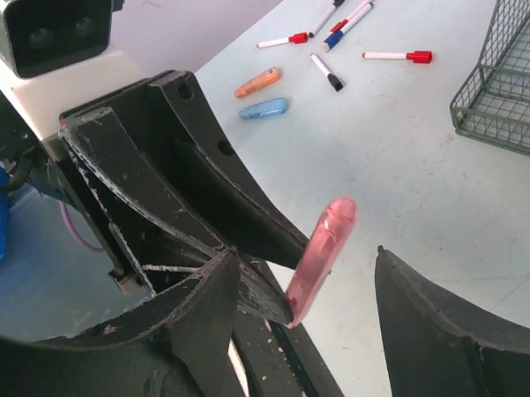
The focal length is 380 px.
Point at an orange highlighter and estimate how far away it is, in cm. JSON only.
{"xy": [267, 77], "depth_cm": 63.1}
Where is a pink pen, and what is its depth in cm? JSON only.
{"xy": [332, 231], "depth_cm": 13.5}
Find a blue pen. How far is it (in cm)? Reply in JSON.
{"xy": [272, 108], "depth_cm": 59.0}
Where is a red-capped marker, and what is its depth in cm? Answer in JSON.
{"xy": [421, 56], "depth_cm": 51.5}
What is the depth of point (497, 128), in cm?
42.7
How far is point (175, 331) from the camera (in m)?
0.077
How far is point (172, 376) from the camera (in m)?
0.075
